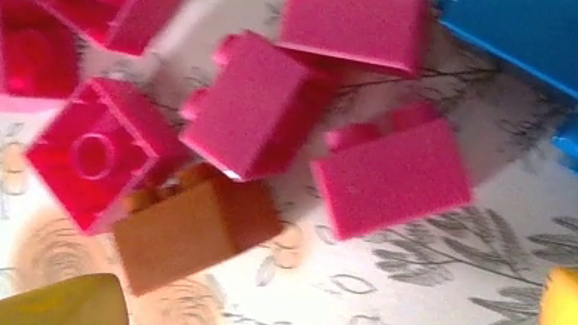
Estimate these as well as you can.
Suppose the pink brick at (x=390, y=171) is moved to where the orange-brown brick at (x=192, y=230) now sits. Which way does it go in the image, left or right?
left
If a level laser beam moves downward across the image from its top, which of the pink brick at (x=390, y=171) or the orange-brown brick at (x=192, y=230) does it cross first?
the pink brick
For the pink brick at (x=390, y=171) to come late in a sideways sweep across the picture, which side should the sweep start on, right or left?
left
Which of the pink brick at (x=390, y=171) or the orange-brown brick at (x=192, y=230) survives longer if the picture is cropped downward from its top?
the orange-brown brick
